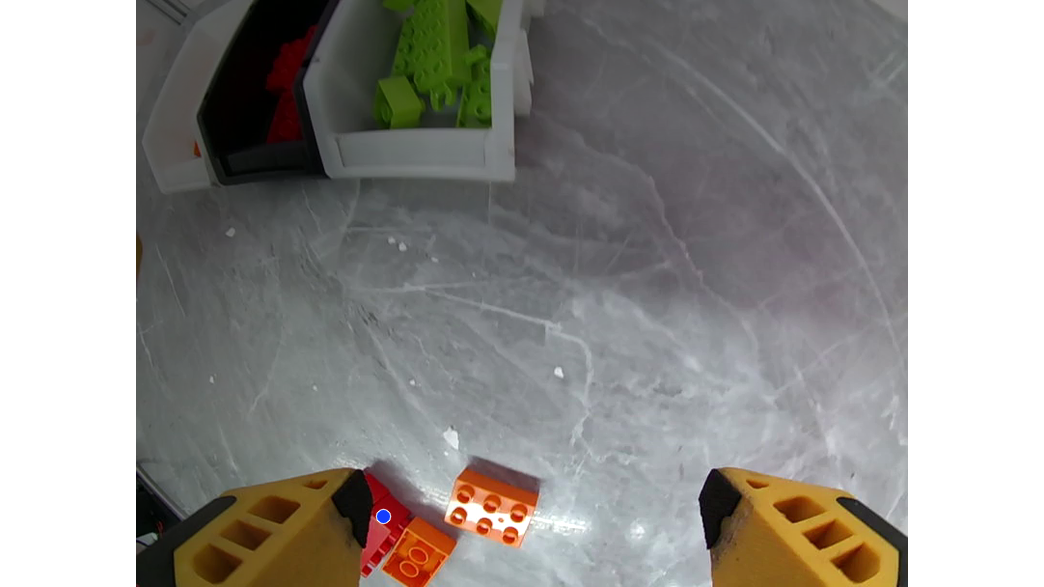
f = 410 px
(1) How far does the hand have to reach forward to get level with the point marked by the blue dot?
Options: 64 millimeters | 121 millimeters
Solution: 64 millimeters
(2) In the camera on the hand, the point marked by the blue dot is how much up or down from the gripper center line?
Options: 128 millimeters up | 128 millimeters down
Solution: 128 millimeters down
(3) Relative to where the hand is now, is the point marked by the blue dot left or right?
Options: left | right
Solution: left
